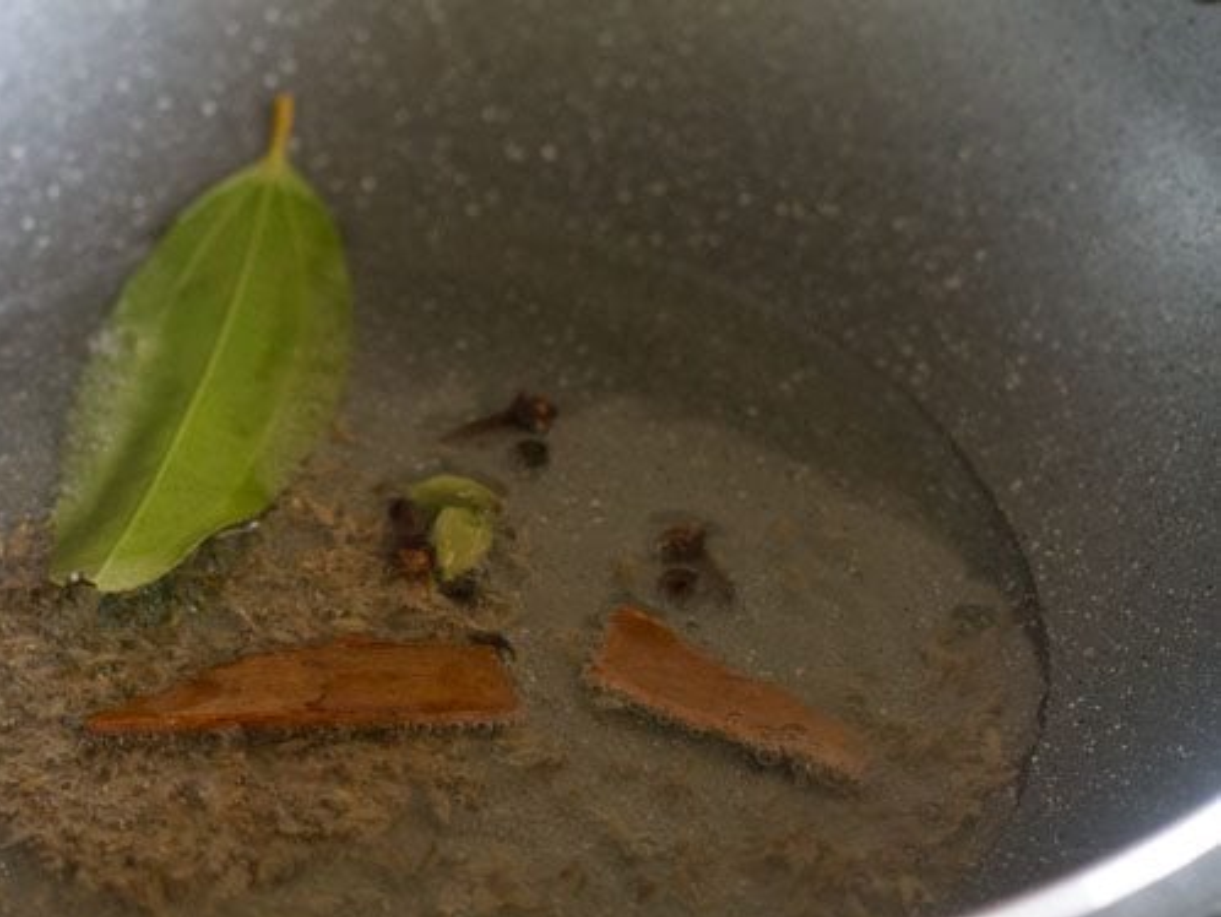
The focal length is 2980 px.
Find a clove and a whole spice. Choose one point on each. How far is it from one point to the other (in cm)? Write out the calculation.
Clove: pixel (511, 418), depth ≈ 38.7 cm
Whole spice: pixel (207, 376), depth ≈ 38.6 cm
Difference across the image ≈ 4.0 cm
Depth difference = 38.7 − 38.6 = 0.1 cm
Total distance = √(difference across the image² + depth difference²) = √(4.0² + 0.1²) = 4.0 cm
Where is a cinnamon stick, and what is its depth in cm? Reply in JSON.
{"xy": [327, 692], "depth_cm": 34.8}
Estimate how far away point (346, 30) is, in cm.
41.4
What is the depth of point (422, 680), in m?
0.351
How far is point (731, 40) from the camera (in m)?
0.409
